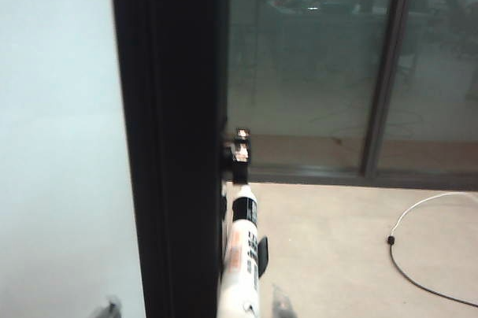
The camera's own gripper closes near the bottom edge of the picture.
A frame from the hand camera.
The pen at (239, 285) lies at roughly 5.4 in from the camera.
The side offset from the fingertips to the pen at (239, 285) works out to 0.5 in to the right.
